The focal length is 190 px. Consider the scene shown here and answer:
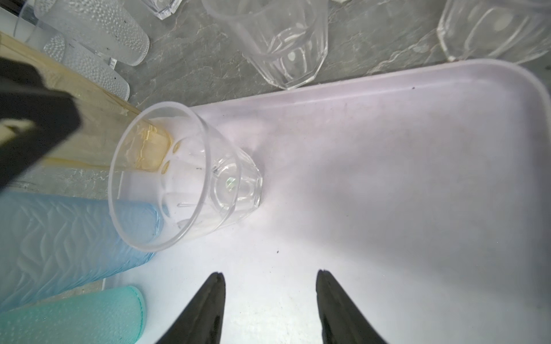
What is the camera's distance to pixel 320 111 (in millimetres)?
174

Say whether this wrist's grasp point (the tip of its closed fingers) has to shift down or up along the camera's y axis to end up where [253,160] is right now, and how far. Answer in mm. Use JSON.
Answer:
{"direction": "up", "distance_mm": 60}

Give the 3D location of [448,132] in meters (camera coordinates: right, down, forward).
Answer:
(0.127, -0.025, 0.136)

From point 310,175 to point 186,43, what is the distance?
243mm

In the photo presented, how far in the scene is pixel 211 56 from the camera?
241mm

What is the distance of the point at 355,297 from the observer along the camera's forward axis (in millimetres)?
143

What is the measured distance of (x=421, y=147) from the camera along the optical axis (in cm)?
14.1

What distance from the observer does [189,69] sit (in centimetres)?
25.3

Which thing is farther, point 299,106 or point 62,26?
point 62,26

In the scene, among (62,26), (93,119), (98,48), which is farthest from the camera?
(98,48)

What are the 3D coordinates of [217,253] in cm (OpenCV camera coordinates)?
(-5.1, 7.7, 19.2)

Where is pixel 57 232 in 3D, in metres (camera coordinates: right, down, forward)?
(-0.153, 0.042, 0.139)

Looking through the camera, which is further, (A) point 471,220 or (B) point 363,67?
(B) point 363,67

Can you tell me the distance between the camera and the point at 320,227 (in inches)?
6.28

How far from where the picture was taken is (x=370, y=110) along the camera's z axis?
6.22 inches

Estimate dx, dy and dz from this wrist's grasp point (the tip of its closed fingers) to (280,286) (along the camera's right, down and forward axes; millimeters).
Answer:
(11, 42, 70)

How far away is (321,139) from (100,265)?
0.219 m

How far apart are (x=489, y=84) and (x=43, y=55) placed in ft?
1.020

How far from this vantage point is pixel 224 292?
0.095 meters

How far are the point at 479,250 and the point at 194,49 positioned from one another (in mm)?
333

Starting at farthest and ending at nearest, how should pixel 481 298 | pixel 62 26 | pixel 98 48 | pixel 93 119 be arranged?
pixel 98 48
pixel 62 26
pixel 93 119
pixel 481 298

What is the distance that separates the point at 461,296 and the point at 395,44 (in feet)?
0.586

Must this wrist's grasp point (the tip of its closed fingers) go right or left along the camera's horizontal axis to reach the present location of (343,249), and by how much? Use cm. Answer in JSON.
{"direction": "right", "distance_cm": 5.9}

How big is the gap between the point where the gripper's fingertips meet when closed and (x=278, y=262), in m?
0.078

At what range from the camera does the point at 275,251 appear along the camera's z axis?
0.170 meters

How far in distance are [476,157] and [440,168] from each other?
0.020 metres

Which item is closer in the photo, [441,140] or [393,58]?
[441,140]
